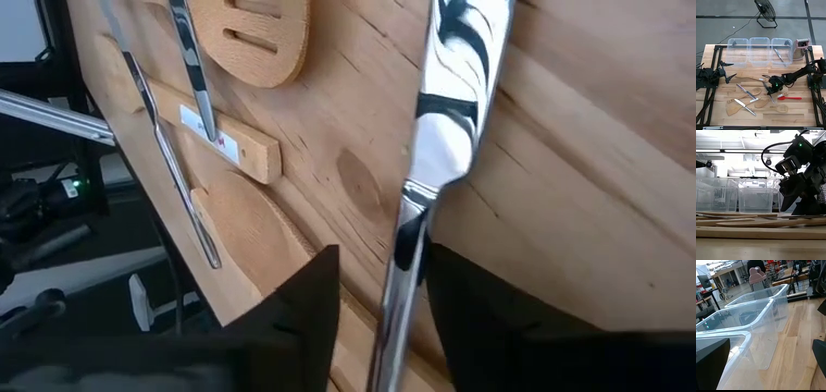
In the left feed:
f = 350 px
three-part TCP move to the silver knife at 441,163 (mm; count right and down and forward as positive):
[+8, -36, -22]
